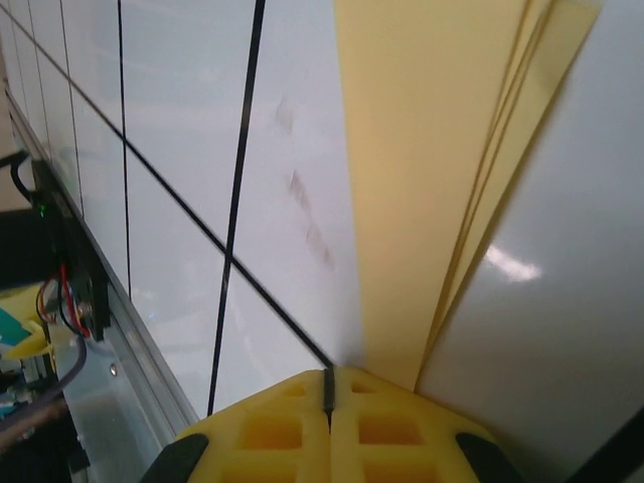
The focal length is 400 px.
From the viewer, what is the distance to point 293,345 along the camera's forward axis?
108mm

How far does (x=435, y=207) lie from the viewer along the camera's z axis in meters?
0.067

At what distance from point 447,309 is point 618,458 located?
0.098 feet

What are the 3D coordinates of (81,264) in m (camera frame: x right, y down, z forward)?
(-0.173, 0.013, 0.283)

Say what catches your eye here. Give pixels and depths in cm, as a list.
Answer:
- layered paper (423, 181): 6.8 cm

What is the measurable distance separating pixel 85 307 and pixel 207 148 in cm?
22.4

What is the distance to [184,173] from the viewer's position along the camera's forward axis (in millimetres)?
141

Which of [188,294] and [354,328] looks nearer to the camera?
[354,328]

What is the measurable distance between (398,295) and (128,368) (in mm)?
254

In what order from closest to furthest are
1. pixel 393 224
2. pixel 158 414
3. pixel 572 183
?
pixel 572 183 < pixel 393 224 < pixel 158 414

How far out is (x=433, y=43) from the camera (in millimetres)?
61

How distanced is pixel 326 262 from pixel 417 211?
28 millimetres

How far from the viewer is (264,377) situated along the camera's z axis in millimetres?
125

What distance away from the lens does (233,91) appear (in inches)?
4.18

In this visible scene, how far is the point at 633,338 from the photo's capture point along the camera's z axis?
0.049 m

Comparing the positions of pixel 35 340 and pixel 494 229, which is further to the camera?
pixel 35 340

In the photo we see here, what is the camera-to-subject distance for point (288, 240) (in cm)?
10.1

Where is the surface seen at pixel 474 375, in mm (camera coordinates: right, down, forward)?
(26, 22, 68)
